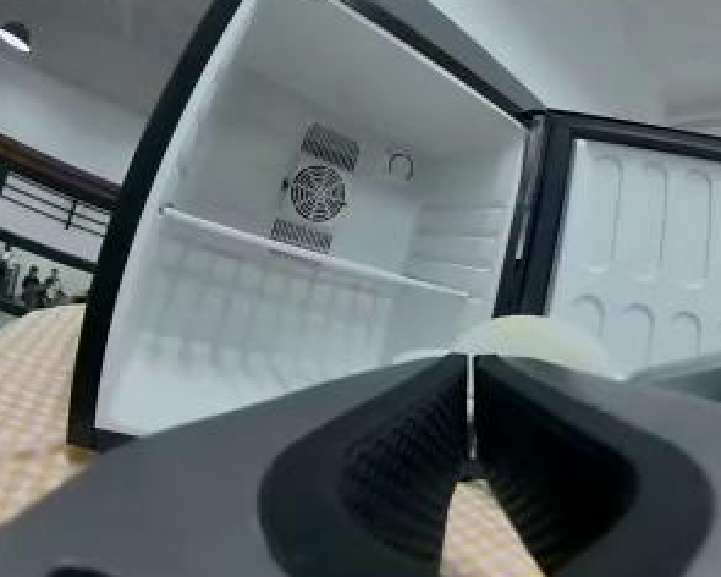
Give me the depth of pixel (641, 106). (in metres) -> About 2.615m.
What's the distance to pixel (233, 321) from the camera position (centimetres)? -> About 52.1cm from the camera.
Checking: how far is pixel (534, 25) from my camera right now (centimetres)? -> It's about 170.5cm away.
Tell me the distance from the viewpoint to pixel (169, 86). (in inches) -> Roughly 10.1in.
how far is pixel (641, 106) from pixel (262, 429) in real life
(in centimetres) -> 411.2cm or so.
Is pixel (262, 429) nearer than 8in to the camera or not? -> yes
